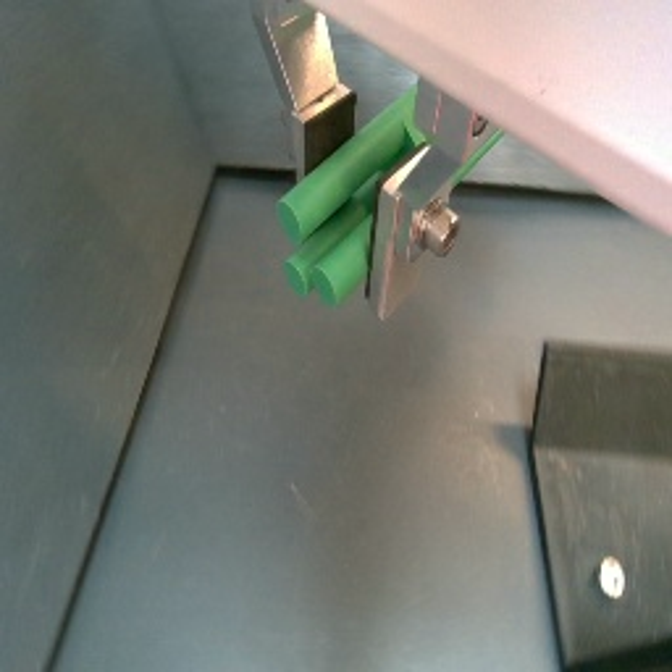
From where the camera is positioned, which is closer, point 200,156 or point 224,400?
point 224,400

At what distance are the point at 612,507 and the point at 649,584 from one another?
0.025 m

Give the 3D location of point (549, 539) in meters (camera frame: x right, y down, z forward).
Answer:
(0.100, 0.068, 0.184)

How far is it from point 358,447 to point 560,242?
0.588 feet

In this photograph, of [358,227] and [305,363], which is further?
[305,363]

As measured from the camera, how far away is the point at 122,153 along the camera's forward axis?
0.244 m

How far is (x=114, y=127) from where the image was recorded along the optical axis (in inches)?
9.60

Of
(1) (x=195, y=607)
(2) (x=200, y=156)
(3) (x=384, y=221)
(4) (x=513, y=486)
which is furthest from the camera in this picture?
(2) (x=200, y=156)

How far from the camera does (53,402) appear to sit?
18.7 cm

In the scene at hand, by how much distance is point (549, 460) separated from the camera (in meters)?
0.200

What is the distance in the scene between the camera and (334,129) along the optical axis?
0.443 ft

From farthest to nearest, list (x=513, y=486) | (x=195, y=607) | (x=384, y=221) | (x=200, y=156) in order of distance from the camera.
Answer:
(x=200, y=156)
(x=513, y=486)
(x=195, y=607)
(x=384, y=221)

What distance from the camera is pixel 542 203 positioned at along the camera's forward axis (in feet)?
0.960

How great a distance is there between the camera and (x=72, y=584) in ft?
0.580

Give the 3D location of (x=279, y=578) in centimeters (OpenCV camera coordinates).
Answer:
(-2.2, 8.1, 18.5)

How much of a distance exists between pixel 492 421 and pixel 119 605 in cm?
19.2

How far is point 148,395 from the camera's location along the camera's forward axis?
8.96 inches

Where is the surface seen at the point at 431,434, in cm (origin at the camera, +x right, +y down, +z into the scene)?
(5.4, 3.8, 21.5)

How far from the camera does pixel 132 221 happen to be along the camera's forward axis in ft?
0.784

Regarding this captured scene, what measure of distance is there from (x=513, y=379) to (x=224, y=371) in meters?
0.163

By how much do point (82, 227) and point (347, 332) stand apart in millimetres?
150

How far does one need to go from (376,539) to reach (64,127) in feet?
0.752
